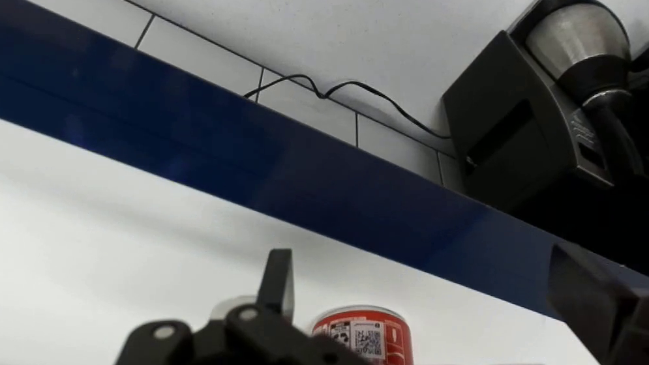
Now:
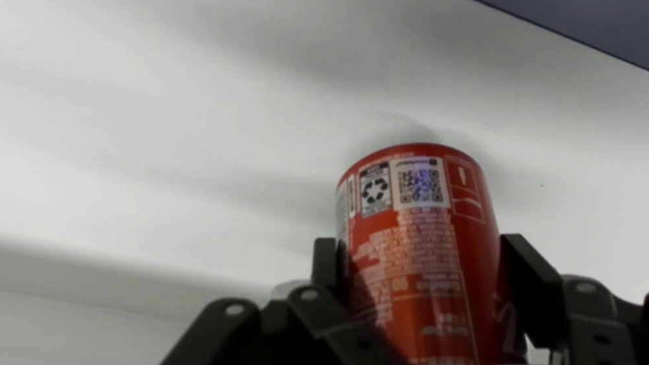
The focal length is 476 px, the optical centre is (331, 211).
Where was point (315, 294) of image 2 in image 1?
on the gripper
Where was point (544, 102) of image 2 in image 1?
[407, 304]
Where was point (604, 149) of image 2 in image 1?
[455, 334]
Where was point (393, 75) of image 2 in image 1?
[294, 279]
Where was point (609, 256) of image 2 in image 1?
out of view
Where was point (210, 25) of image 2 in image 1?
[151, 239]
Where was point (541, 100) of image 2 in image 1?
[404, 303]
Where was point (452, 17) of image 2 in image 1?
[336, 252]
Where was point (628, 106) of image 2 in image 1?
[467, 311]
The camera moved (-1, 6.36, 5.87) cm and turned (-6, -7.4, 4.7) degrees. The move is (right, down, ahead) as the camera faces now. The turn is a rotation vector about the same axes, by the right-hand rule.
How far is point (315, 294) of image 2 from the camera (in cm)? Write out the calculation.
Same point in image 1: it moves with the camera, so can't triangulate
Depth: about 12.3 cm
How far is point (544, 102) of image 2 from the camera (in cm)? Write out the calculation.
Same point in image 1: (407, 304)
Lens distortion: small
Without the rotation = (407, 304) rotated by (6, 7.4, -4.7) degrees = (476, 246)
Disparity in y = 246 - 102 = 144 px
Pixels from centre = 246 - 211 = 35 px
Depth = (focal length * move down - pixels from centre * move ahead) / disparity = (476 * 6.36 - 35 * 5.87) / 144 = (3027.36 - 205.45) / 144 = 2821.91 / 144 = 19.6 cm
